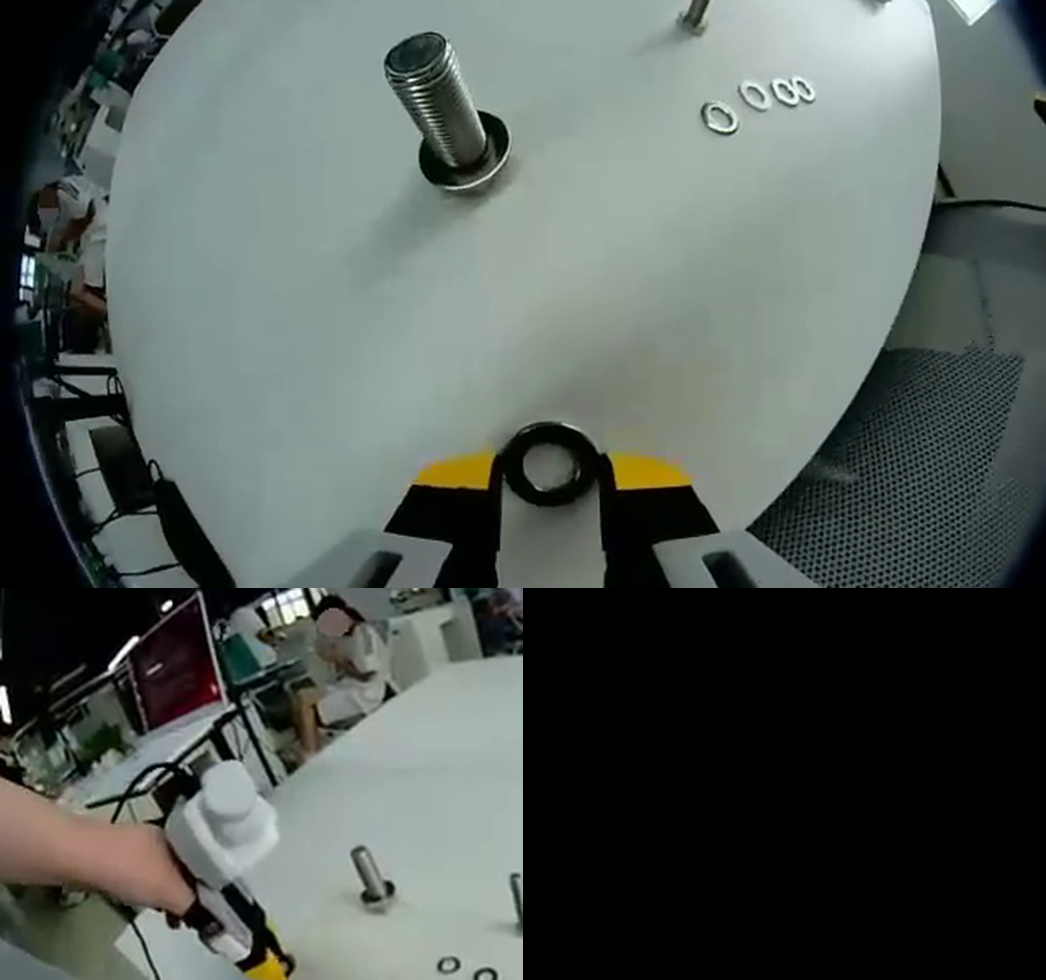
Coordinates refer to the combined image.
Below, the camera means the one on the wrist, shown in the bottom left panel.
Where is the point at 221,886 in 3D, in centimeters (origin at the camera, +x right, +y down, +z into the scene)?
(-3.2, 7.5, 31.5)

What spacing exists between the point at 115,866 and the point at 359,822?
363 millimetres

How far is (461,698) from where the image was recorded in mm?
857

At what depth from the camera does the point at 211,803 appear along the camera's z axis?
29.0 centimetres

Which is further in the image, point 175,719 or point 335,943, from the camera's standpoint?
point 175,719

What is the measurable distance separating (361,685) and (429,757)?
1919 mm

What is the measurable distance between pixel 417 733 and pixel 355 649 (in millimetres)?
1706

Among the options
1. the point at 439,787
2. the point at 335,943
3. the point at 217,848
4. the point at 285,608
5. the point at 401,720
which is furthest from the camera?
the point at 285,608

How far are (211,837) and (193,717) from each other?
2.089 ft

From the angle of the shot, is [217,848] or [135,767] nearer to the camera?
[217,848]

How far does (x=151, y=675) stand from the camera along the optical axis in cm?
100.1

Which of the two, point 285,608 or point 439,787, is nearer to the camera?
point 439,787

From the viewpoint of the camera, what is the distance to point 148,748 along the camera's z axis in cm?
95.1

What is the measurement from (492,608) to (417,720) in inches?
141.38

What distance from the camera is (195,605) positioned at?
0.804 m

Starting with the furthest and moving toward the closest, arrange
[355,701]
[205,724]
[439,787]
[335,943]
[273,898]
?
1. [355,701]
2. [205,724]
3. [439,787]
4. [273,898]
5. [335,943]

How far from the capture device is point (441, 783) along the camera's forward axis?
1.822 feet

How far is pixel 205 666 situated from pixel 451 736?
1.618 ft

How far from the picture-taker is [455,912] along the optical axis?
1.093ft

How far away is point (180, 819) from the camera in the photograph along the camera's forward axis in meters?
0.305

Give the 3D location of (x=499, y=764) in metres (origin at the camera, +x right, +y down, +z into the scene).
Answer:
(0.327, -0.035, 0.525)

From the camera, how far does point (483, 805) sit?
0.456 meters

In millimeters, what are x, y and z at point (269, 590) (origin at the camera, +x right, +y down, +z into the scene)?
(-83, -2640, 5447)
